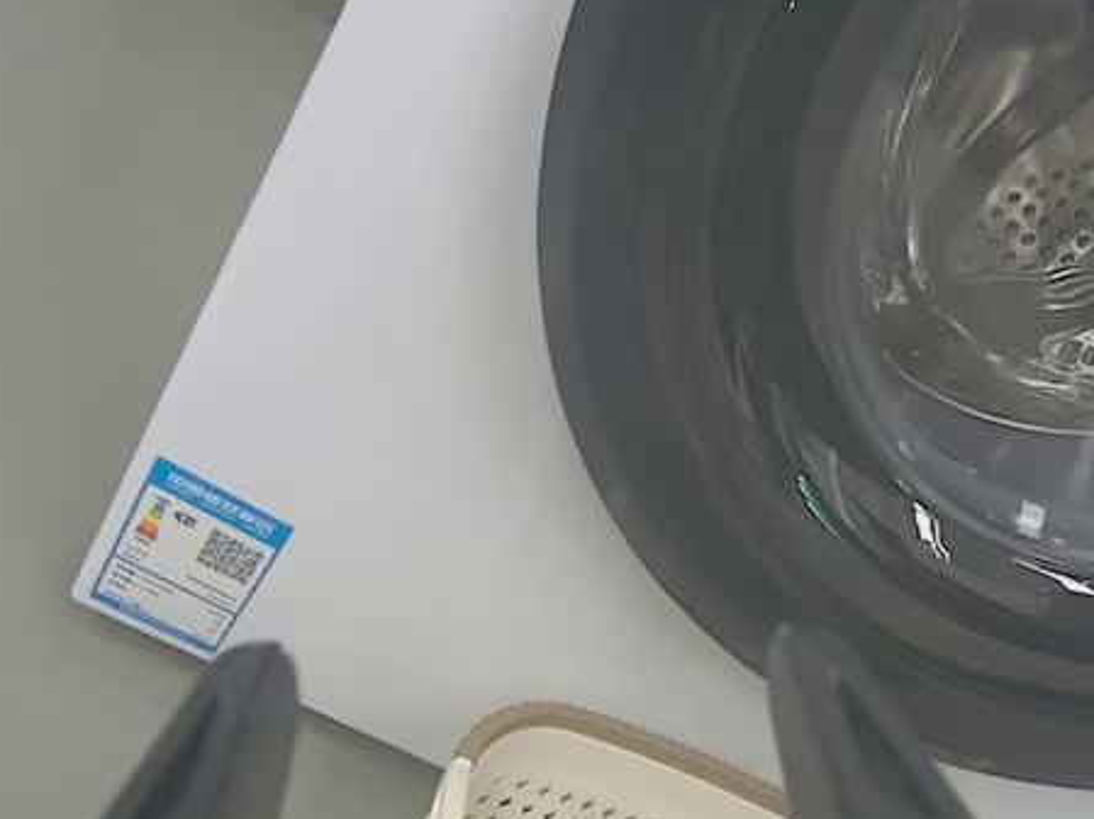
The estimated width of the blue label sticker seen at (x=193, y=544) is 0.063 meters.
The depth of the blue label sticker seen at (x=193, y=544) is 0.535 meters.
